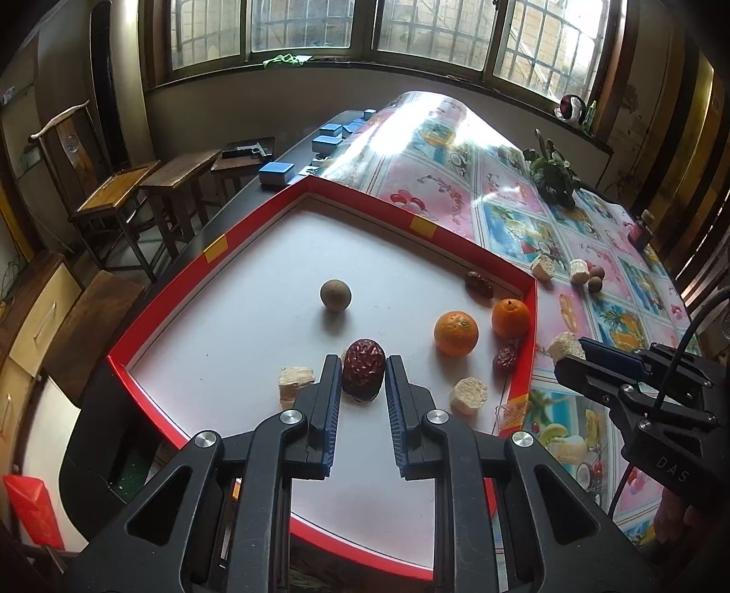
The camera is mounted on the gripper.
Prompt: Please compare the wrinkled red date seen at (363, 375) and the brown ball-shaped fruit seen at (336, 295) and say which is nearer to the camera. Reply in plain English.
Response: The wrinkled red date sits closer.

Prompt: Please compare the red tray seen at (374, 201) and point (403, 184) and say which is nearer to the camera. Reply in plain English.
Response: The red tray seen at (374, 201) sits closer.

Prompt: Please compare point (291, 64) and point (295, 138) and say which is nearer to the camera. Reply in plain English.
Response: Point (291, 64) sits closer.

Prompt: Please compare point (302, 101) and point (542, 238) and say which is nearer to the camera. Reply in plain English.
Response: Point (542, 238) sits closer.

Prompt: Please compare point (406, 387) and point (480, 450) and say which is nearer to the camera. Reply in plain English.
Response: Point (480, 450) sits closer.

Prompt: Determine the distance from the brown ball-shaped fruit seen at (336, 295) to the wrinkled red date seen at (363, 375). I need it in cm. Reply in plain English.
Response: Estimated: 8.9 centimetres.

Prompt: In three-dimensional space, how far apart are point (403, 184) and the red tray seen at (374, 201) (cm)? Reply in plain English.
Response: Best guess: 9.1 centimetres.

